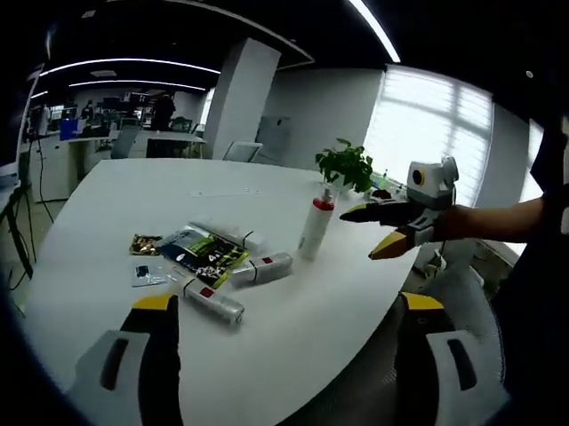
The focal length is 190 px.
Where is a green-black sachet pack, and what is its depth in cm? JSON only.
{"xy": [204, 253], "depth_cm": 32.0}
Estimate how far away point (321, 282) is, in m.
0.345
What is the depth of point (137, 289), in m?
0.193
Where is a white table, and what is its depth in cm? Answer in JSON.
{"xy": [133, 191], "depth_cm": 44.9}
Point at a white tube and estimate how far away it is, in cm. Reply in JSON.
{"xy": [227, 235], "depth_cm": 37.8}
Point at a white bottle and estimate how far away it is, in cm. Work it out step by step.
Location: (316, 226)
Edge pixels: (307, 219), (327, 226)
Apparent size = √((327 − 307)² + (226 − 219)²) = 21 px
Real size ≈ 4.4 cm
Distance from the camera = focal length × real size ÷ apparent size = 190 × 4.4 ÷ 21 = 39.8 cm
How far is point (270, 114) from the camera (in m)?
3.660
